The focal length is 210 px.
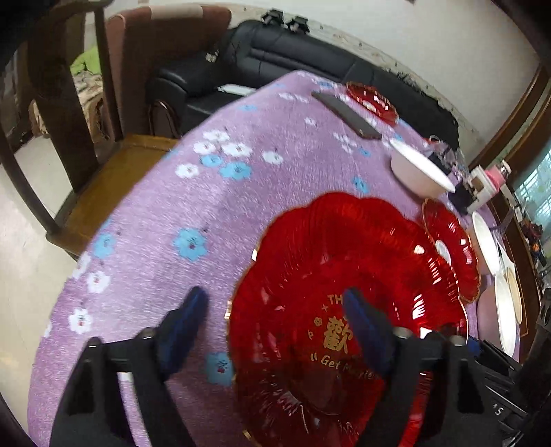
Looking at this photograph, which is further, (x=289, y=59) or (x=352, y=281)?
(x=289, y=59)

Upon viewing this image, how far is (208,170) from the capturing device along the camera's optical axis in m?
0.167

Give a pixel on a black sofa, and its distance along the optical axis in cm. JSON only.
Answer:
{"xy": [276, 58], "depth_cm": 100.7}

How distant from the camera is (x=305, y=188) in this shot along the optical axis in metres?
0.197

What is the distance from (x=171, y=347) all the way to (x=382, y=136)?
1.533ft

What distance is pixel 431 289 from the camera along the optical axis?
15.2 centimetres

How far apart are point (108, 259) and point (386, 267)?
21.4 cm

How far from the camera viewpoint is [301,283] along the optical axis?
14.0 cm

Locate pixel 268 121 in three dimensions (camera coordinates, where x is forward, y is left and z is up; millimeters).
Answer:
(238, 8, 137)

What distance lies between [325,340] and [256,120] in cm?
23.9

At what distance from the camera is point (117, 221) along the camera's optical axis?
0.405 feet

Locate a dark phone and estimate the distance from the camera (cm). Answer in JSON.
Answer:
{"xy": [348, 113], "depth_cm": 35.3}

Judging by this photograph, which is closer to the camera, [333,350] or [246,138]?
[333,350]

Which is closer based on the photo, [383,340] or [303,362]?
[383,340]

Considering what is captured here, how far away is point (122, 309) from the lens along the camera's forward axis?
9.4 cm

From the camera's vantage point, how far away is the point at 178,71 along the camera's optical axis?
77.4cm

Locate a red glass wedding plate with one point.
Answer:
(310, 261)

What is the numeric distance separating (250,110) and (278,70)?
117.0cm

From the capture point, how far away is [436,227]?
0.251 meters

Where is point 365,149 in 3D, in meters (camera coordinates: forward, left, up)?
(0.303, -0.147, 0.134)
